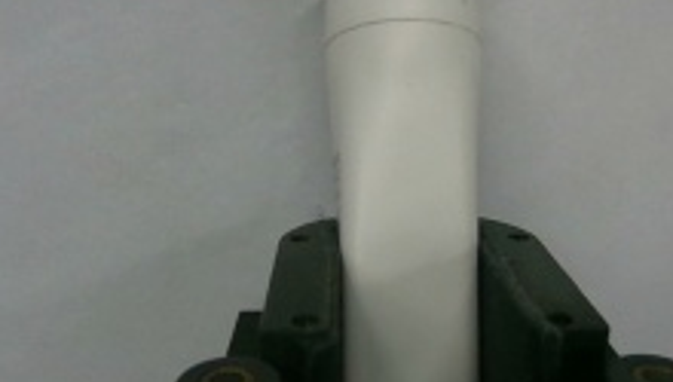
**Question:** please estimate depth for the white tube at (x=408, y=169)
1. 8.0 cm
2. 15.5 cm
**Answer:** 1.

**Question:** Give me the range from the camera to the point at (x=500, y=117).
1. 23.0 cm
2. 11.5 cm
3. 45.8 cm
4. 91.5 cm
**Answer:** 2.

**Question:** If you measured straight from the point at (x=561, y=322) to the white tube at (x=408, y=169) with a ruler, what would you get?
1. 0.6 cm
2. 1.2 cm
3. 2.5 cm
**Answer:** 3.

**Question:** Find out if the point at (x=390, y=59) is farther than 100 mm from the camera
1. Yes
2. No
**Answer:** 2.

